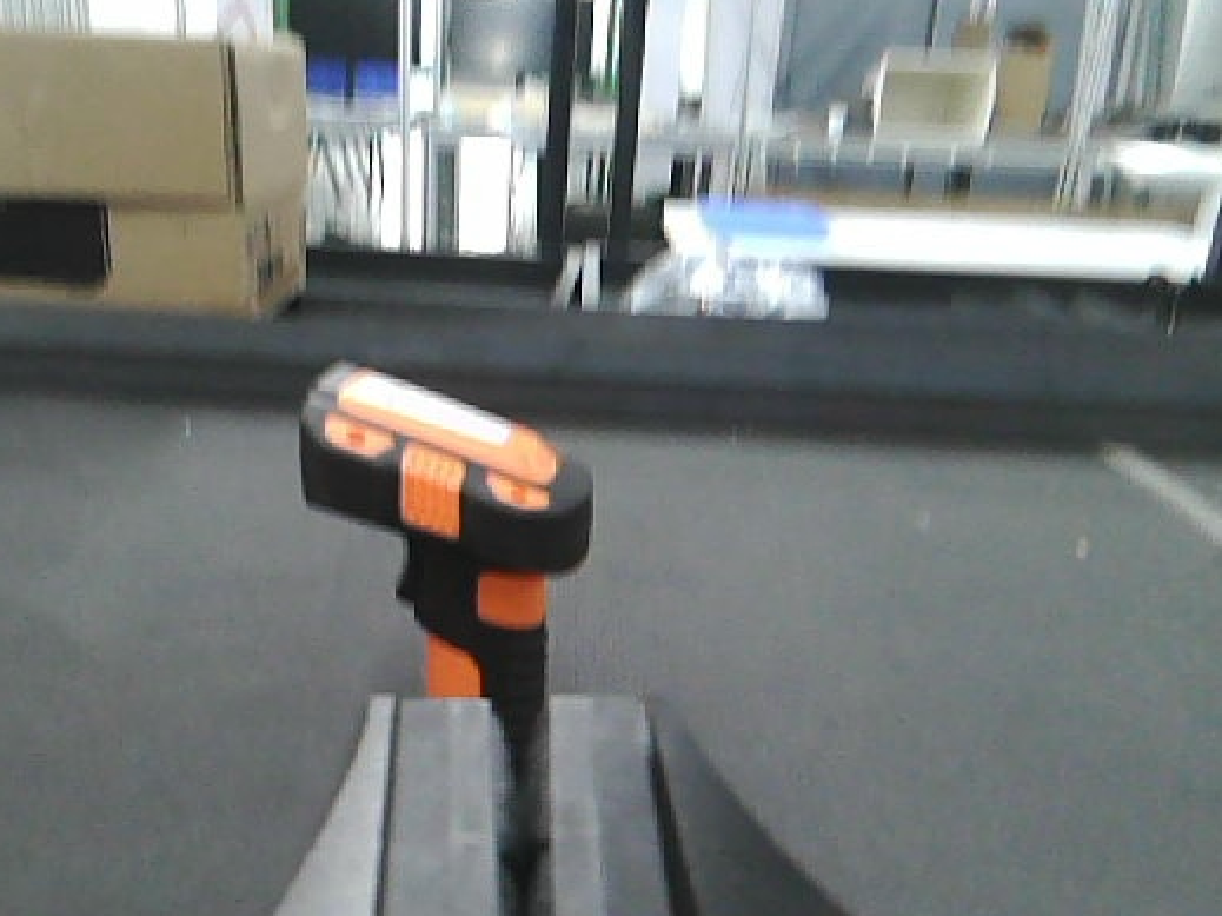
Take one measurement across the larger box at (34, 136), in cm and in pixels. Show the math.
Physical span ~ 12.8 cm
Edges: (33, 196), (38, 34)
Span in the image = sqrt((38 - 33)**2 + (196 - 34)**2) = 162 px
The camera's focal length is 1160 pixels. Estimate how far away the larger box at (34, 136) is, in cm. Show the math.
Depth = focal length * physical span / span in the image = 1160 * 12.8 / 162 = 91.7 cm
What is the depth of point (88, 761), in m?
0.51
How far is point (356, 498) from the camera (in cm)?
38.9
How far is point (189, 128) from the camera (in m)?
0.95
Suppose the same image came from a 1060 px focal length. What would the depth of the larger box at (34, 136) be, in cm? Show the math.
Depth = focal length * physical span / span in the image = 1060 * 12.8 / 162 = 83.8 cm
